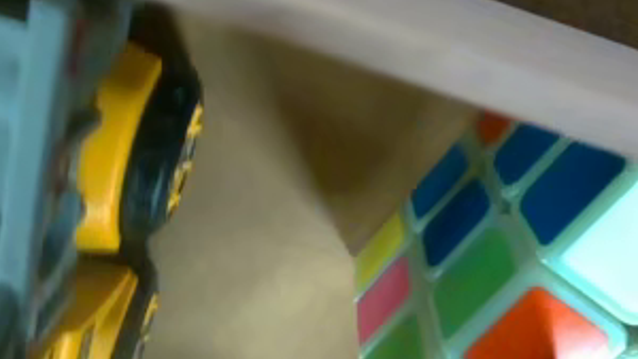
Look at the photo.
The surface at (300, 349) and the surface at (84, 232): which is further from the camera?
the surface at (300, 349)

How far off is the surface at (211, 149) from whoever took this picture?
about 14.8 centimetres

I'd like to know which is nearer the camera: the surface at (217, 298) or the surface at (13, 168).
the surface at (13, 168)

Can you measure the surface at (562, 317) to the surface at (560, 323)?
about 0.1 centimetres

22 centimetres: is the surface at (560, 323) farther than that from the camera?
no

